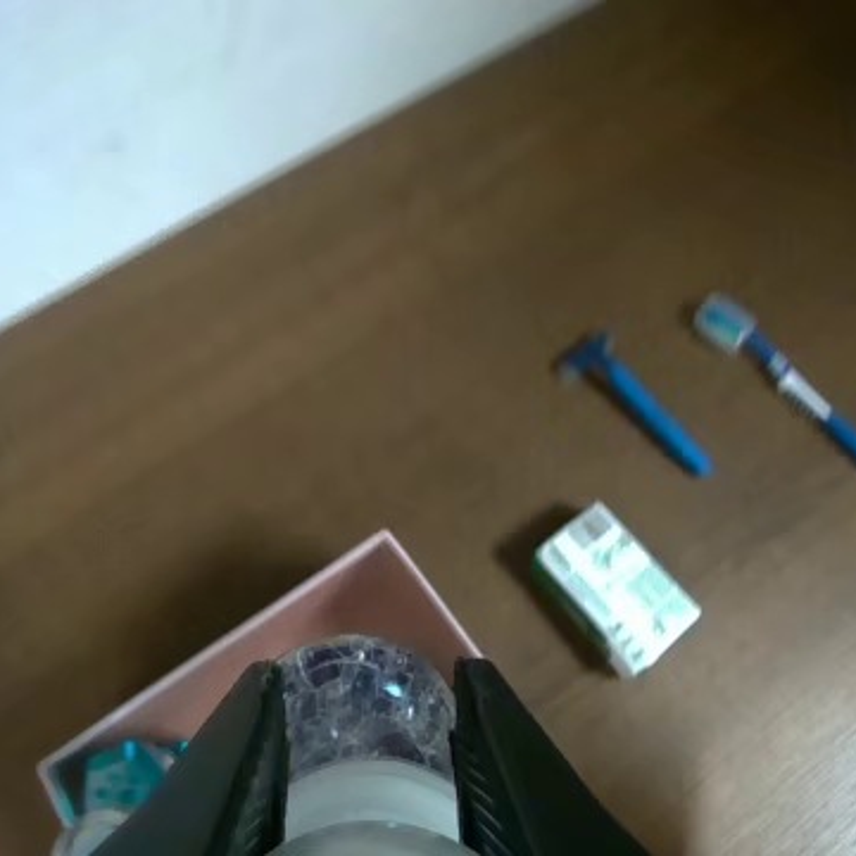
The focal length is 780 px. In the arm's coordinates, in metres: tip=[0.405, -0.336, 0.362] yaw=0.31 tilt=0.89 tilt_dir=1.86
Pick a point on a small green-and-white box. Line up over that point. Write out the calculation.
Small green-and-white box: pixel (607, 581)
Going straight down, the gripper lands at: (360, 768)
Error right in the image ≈ 0.139 m
Error up in the image ≈ 0.099 m
Image right, in the arm's axes = (cos(yaw), sin(yaw)) = (cos(0.31), sin(0.31)) = (0.952, 0.305)
Image up, in the arm's axes = (-sin(yaw), cos(yaw)) = (-0.305, 0.952)
Move = error right × image right + error up × image up = 0.139 × (0.952, 0.305) + 0.099 × (-0.305, 0.952) = (0.102, 0.137) m
Goal = tip + move = (0.405, -0.336) + (0.102, 0.137) = (0.507, -0.199) m
Distance to move = √(0.102² + 0.137²) = 0.171 m
Lined up to begin with (within 0.02 m)? 0.171 ≥ 0.02, so no
